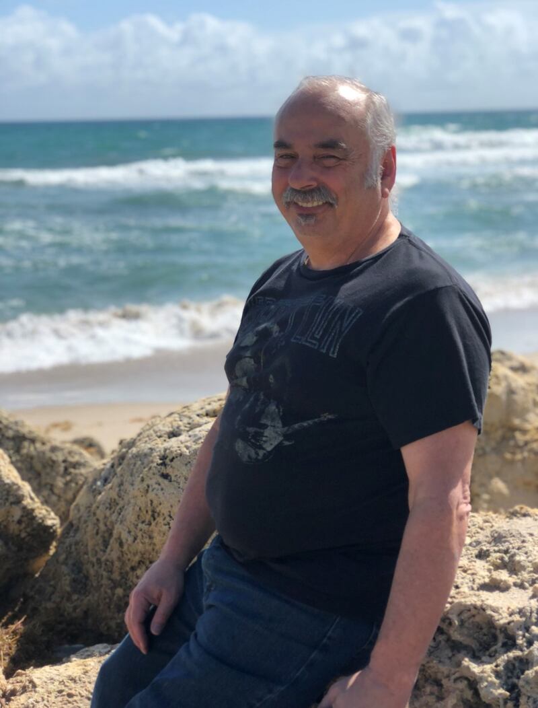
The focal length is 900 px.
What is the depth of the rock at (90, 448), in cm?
599.6
